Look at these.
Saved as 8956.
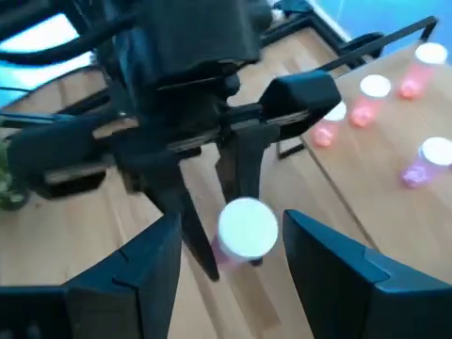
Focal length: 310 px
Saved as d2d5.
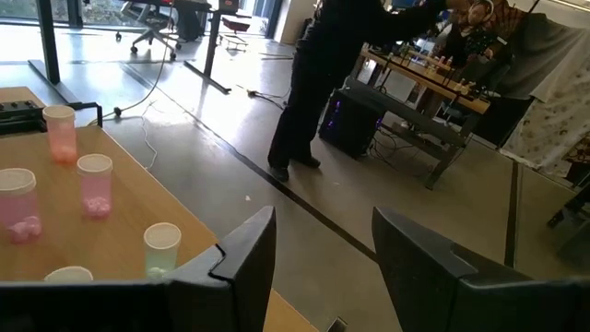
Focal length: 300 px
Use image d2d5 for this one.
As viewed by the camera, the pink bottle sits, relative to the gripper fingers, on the left.
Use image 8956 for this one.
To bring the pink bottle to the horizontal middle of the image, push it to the left.
